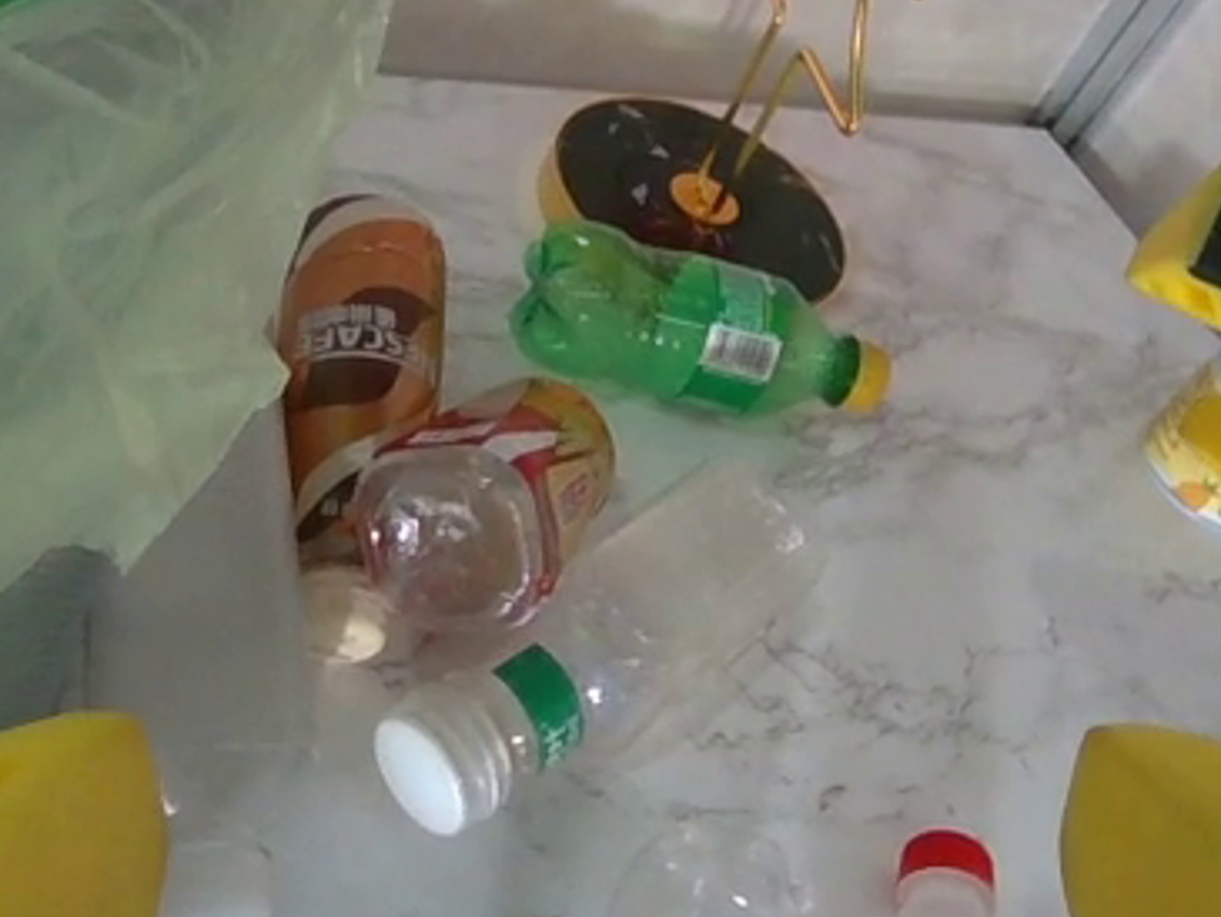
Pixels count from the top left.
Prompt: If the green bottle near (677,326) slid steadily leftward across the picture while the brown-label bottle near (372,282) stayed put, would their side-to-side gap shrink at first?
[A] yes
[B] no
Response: [A] yes

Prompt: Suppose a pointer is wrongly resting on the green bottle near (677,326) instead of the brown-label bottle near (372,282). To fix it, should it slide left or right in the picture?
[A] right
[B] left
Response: [B] left

